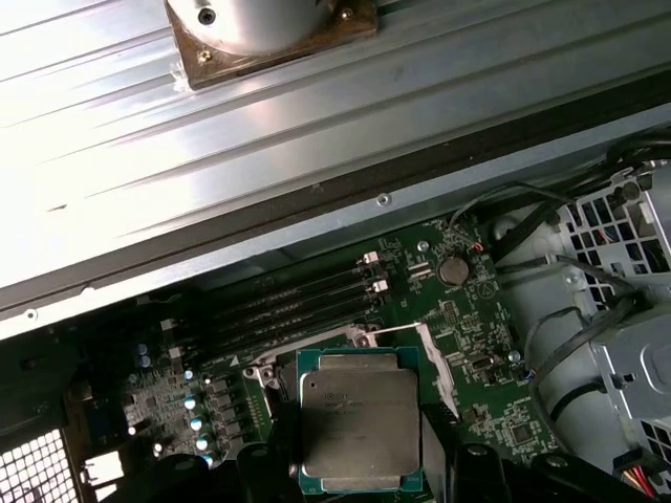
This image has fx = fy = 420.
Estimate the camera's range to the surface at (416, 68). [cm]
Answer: about 31.9 centimeters
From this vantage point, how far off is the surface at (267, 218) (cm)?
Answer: about 15.4 centimeters
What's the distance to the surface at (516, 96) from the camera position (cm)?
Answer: about 31.4 centimeters
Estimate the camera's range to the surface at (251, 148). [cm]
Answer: about 31.8 centimeters
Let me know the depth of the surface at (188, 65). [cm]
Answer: about 31.9 centimeters
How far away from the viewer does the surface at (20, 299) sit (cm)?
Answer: about 15.3 centimeters
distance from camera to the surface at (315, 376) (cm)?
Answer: about 15.1 centimeters
